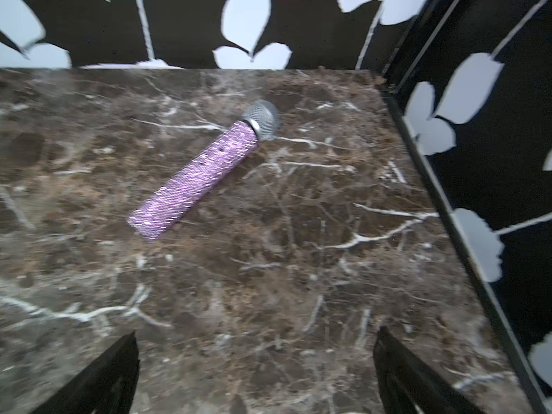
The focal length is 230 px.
Q1. With respect to the gripper, is the glittery purple microphone located on the left or on the right?
A1. left

Q2. How far forward is the glittery purple microphone, measured from the fingertips along where the gripper points in inches?
A2. 7.6 in

